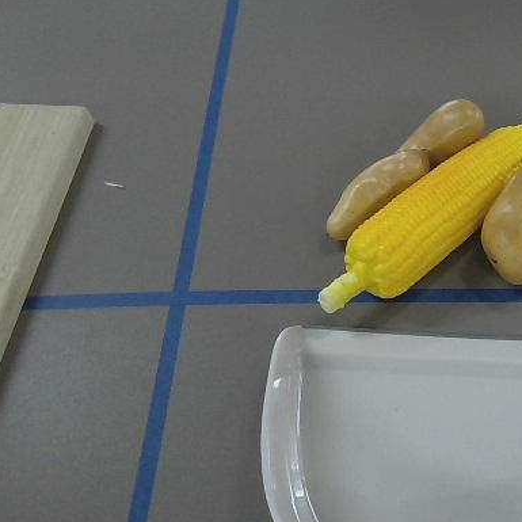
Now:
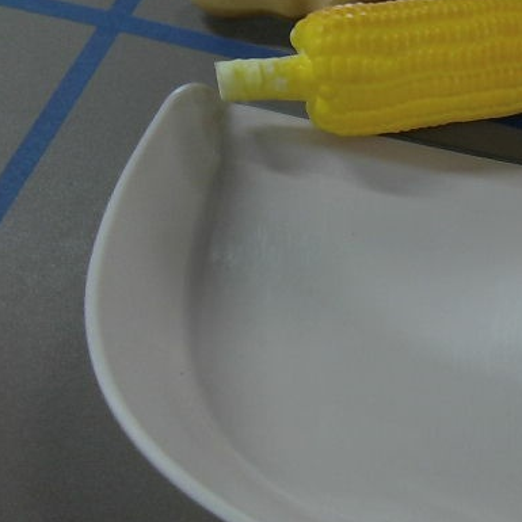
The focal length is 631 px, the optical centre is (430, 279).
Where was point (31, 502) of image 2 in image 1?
out of view
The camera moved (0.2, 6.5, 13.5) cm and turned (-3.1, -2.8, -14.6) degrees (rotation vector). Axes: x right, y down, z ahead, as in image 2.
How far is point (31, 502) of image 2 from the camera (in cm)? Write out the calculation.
Same point in image 1: out of view, so can't triangulate
Depth by eye ≈ 19.0 cm
